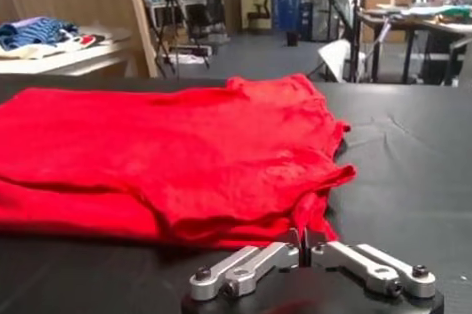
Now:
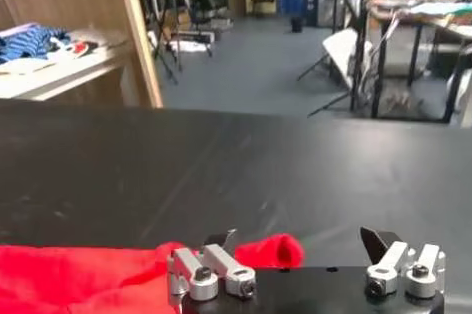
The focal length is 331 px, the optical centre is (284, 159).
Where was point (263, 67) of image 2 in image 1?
[260, 77]
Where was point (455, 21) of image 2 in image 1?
[444, 20]
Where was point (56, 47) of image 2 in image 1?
[65, 37]
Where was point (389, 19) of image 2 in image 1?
[381, 23]
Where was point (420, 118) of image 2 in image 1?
hidden
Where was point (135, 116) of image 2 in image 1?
[145, 83]
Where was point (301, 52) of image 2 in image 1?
[296, 63]
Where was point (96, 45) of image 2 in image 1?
[103, 38]
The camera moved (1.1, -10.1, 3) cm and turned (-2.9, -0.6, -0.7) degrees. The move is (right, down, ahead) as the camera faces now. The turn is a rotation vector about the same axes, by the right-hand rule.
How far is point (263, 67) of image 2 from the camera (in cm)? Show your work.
In image 1: (260, 77)
Lens distortion: small
With the camera's turn undone = (260, 77) rotated by (2.9, 0.6, 0.7) degrees = (264, 59)
Parallax in y = 59 - 67 = -8 px, too small to triangulate
Depth by eye: about 380.3 cm
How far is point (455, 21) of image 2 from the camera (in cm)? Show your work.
In image 1: (444, 20)
Lens distortion: small
With the camera's turn undone = (444, 20) rotated by (2.9, 0.6, 0.7) degrees = (454, 1)
Parallax in y = 1 - 21 = -20 px
Pixels from centre = 1 - 159 = -158 px
Depth = (focal length * move down - pixels from centre * move ahead) / parallax = (331 * (-10.1) - (-158) * 3) / (-20) = (-3343.1 - (-474)) / (-20) = -2869.1 / (-20) = 143.5 cm
